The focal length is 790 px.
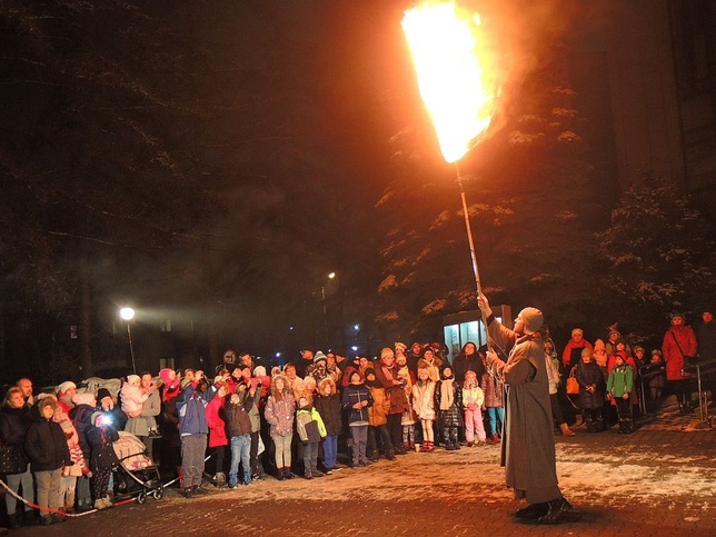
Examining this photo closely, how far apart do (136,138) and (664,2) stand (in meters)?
21.3

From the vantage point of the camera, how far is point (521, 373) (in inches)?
334

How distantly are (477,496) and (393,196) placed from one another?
14.0 m

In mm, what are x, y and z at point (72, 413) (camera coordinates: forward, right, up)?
(11761, -4291, -2175)

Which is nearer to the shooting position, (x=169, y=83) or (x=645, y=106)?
(x=169, y=83)

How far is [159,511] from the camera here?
10.7m

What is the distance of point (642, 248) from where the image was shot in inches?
888

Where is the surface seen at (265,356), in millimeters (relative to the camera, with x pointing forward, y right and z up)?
(41497, -4912, -4647)

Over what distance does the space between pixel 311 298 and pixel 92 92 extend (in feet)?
54.5

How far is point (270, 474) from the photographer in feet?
43.8

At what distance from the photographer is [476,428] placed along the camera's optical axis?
15.5 metres

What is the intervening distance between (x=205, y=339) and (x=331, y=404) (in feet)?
68.7

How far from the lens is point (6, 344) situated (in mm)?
32359

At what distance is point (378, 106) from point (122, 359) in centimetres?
1516

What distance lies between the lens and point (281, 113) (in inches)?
877

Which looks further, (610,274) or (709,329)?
(610,274)

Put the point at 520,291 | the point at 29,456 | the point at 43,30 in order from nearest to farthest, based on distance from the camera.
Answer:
the point at 29,456 → the point at 43,30 → the point at 520,291

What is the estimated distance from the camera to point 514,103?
69.9 feet

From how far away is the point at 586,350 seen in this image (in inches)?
635

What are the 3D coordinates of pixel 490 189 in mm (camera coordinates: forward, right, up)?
(21914, 3696, 2197)

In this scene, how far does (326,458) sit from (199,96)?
30.1ft

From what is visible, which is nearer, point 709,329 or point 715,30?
point 709,329

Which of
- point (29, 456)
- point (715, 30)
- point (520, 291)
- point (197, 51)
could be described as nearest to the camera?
point (29, 456)
